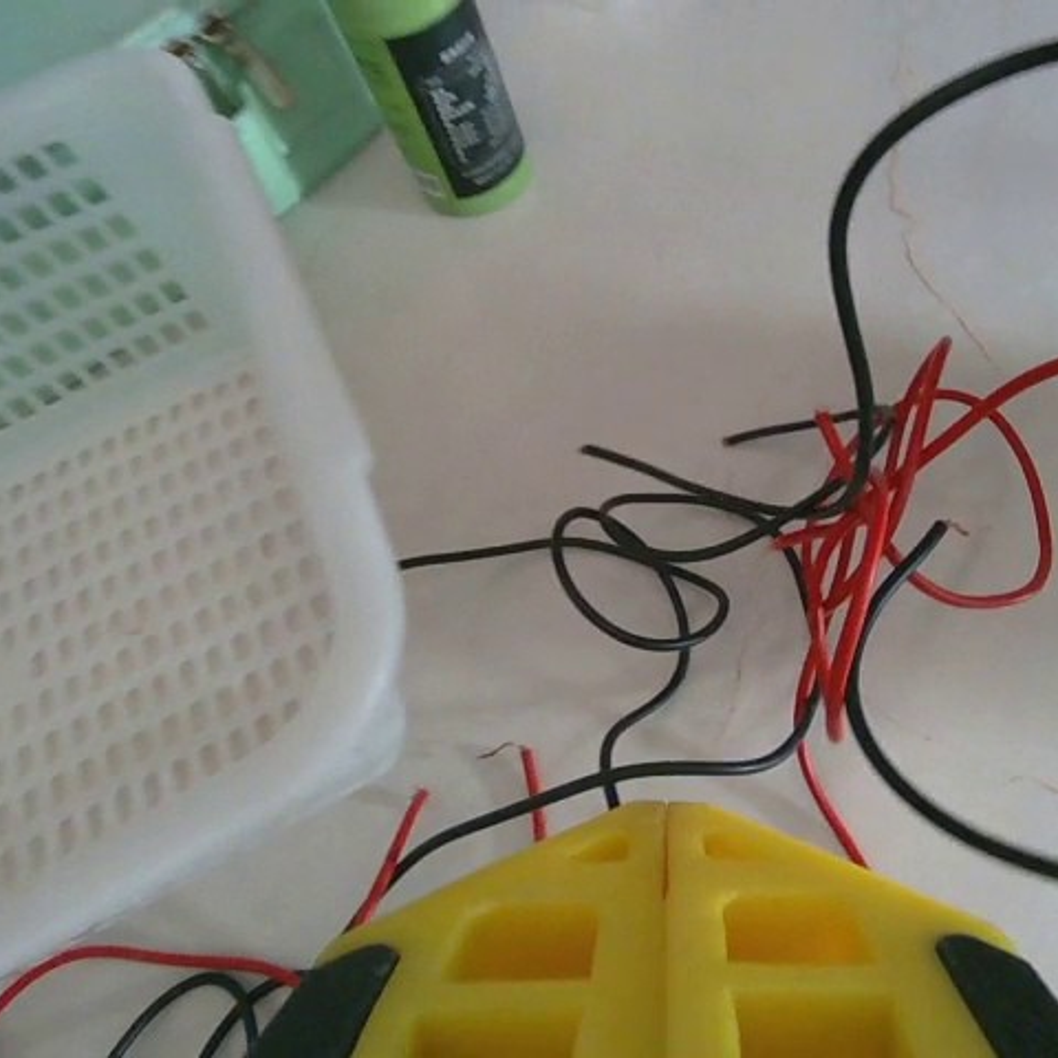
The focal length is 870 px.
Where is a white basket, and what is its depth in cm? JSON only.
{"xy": [175, 605], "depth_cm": 29.3}
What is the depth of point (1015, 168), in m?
0.33
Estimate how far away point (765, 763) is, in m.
0.24
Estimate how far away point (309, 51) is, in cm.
35.2
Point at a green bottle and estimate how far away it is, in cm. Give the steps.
Pixel: (424, 54)
Edge pixels: (385, 116), (498, 71)
Span in pixels = √((498 - 385)² + (116 - 71)²) = 122 px
Physical span ≈ 4.6 cm
Depth = focal length × physical span / span in pixels = 870 × 4.6 / 122 = 32.8 cm
